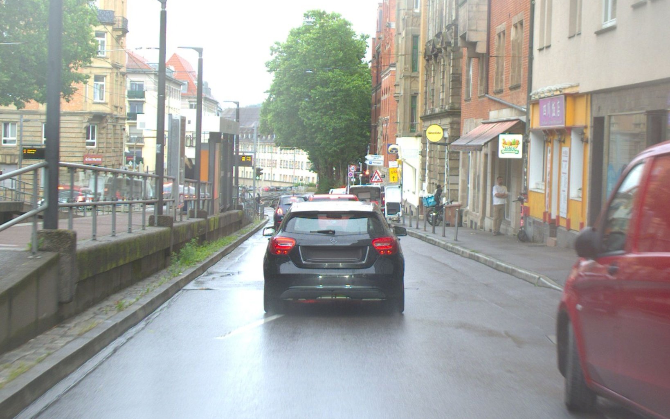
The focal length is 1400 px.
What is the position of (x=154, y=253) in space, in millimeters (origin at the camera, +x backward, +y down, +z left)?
(-20212, 631, 2614)

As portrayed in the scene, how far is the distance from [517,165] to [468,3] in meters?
16.7

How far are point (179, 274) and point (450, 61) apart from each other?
48898 mm

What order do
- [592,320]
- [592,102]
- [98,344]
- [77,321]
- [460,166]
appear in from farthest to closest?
1. [460,166]
2. [592,102]
3. [77,321]
4. [98,344]
5. [592,320]

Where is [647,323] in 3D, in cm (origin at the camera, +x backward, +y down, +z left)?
(-788, 63, -175)

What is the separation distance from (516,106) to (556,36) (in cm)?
711

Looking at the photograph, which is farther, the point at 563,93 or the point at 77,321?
the point at 563,93

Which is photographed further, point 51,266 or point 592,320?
point 51,266

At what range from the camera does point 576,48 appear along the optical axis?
1398 inches

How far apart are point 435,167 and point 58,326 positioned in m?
63.6

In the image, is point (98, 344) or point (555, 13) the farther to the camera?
point (555, 13)

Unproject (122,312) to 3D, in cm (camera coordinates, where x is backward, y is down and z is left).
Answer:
(-1545, 113, 235)

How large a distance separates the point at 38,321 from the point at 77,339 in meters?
0.45

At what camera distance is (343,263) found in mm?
16672

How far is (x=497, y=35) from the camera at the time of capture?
50.2m

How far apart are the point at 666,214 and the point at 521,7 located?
3847 cm

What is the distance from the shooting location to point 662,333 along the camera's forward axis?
7.52 metres

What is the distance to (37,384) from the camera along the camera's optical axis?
9710mm

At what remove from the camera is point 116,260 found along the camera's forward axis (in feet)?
53.9

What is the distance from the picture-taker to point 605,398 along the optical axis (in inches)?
374

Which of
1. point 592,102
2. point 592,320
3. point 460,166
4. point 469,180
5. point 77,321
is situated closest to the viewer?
point 592,320

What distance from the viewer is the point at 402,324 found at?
15.7 metres

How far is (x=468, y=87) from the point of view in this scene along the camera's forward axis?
61.9m
